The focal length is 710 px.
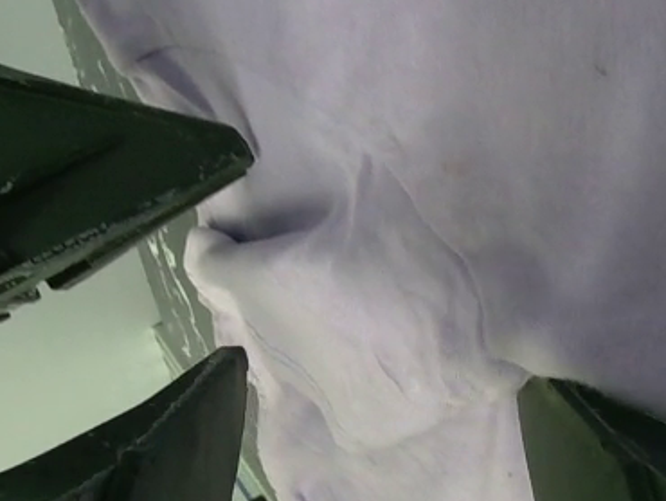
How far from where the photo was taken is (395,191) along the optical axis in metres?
0.163

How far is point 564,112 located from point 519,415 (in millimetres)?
75

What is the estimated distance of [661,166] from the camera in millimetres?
99

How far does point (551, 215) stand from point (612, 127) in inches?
0.92

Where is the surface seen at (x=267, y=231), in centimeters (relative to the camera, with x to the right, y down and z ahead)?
(-2.2, -0.6, 24.7)

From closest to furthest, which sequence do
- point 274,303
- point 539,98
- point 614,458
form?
point 614,458 → point 539,98 → point 274,303

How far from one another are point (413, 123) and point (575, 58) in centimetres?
4.6

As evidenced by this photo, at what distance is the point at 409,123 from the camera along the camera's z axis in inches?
5.83

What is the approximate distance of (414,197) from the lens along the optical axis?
0.514ft

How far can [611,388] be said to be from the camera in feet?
0.410

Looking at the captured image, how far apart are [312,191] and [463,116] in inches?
2.93

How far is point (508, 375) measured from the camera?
15.2 centimetres

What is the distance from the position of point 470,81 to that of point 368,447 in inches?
6.19

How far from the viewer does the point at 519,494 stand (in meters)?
0.176

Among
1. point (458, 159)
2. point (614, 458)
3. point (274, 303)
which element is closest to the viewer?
point (614, 458)

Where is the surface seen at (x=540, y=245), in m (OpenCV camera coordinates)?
(0.039, -0.001, 0.129)

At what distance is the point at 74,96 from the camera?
0.202 meters

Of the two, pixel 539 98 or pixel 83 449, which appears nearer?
pixel 83 449

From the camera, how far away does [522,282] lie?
136mm

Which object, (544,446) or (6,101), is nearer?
(544,446)

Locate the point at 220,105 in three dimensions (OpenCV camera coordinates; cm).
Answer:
(-3.6, -4.7, 23.4)

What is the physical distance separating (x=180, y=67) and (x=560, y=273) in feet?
0.551

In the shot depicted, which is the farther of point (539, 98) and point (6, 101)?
point (6, 101)
